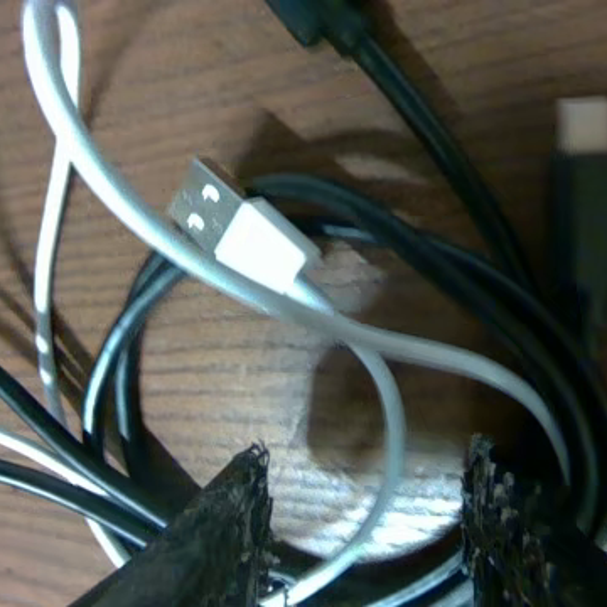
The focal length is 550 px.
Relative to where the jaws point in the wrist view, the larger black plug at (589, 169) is 5.5 cm up.
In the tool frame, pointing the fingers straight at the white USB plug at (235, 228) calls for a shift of 2.0 cm left and 4.4 cm up.
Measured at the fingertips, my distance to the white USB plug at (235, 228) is 5.1 cm.
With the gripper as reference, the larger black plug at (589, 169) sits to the right.
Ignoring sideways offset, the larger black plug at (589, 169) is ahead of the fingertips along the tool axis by 1.0 cm.
